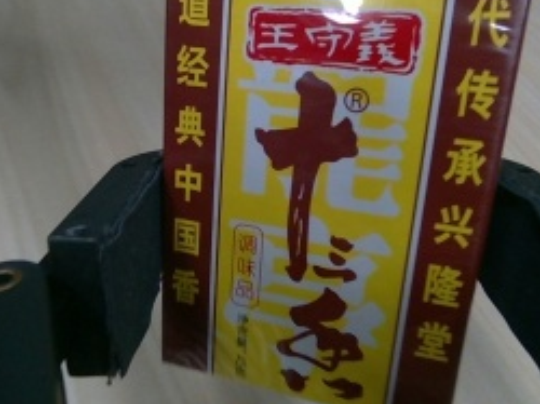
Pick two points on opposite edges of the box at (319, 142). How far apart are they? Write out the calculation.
Real size ≈ 5.2 cm
Edges: (166, 139), (500, 147)
Apparent size = √((500 − 166)² + (147 − 139)²) = 334 px
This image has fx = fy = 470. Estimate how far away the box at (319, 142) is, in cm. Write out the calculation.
Depth = focal length × real size ÷ apparent size = 470 × 5.2 ÷ 334 = 7.3 cm
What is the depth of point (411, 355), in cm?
7.7
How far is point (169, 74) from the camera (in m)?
0.08
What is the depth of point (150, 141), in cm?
19.1
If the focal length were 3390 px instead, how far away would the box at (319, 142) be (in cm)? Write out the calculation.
Depth = focal length × real size ÷ apparent size = 3390 × 5.2 ÷ 334 = 52.8 cm
